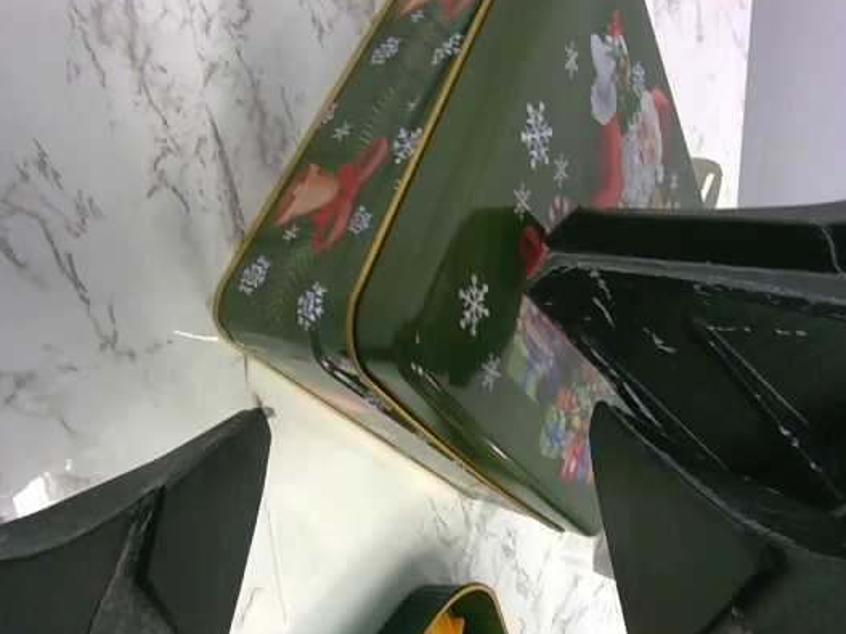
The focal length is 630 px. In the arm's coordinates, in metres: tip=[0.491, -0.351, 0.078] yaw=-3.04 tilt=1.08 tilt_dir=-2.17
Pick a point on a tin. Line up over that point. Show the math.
Tin: at (394, 199)
Spot straight below the gripper: (415, 422)
Error right in the image ~ -0.003 m
Error up in the image ~ 0.053 m
Image right, in the arm's axes = (cos(yaw), sin(yaw)) = (cos(-3.04), sin(-3.04)) = (-0.995, -0.101)
Image up, in the arm's axes = (-sin(yaw), cos(yaw)) = (0.101, -0.995)
Move = error right * image right + error up * image up = -0.003 * (-0.995, -0.101) + 0.053 * (0.101, -0.995) = (0.008, -0.052) m
New position = tip + move = (0.491, -0.351) + (0.008, -0.052) = (0.499, -0.403) m
Distance to move = sqrt(0.008**2 + (-0.052)**2) = 0.053 m
Lined up before the move (within 0.02 m)? 0.053 >= 0.02, so no
